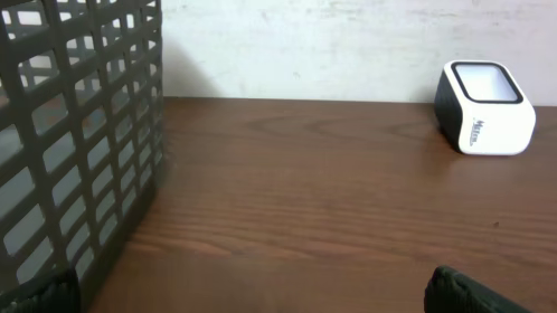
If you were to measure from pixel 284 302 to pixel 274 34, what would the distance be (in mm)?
386

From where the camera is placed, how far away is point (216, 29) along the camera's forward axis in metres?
0.525

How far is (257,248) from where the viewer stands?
1.065 feet

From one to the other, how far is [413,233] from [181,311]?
0.722 ft

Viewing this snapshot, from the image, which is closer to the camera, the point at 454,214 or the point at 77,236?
the point at 77,236

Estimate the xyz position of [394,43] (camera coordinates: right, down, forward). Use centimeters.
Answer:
(17.0, -16.8, 55.2)

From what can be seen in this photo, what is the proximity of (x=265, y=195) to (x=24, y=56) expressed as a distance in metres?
0.274

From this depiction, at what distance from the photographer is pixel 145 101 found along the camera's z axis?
297mm

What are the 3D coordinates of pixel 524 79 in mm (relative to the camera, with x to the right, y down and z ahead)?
(383, -120, 594)

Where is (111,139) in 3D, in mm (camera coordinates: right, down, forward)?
(-115, -12, 242)

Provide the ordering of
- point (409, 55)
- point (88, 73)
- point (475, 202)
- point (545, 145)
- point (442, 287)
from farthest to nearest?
point (409, 55) > point (545, 145) > point (475, 202) > point (88, 73) > point (442, 287)

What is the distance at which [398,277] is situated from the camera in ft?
1.000

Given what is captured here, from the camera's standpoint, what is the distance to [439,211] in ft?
1.241

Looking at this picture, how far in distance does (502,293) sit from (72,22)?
13.93 inches

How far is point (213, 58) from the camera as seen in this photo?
1.796ft

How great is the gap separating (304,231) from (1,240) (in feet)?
0.805

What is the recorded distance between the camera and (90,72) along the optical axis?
20.6 cm

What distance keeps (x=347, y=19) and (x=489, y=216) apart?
318 millimetres

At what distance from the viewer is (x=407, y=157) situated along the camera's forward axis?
1.533ft

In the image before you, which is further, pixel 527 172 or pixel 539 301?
pixel 527 172

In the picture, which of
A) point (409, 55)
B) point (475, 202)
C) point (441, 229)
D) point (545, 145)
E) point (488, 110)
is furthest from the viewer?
point (409, 55)

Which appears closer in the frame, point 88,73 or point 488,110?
point 88,73

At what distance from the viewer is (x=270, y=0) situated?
0.507m
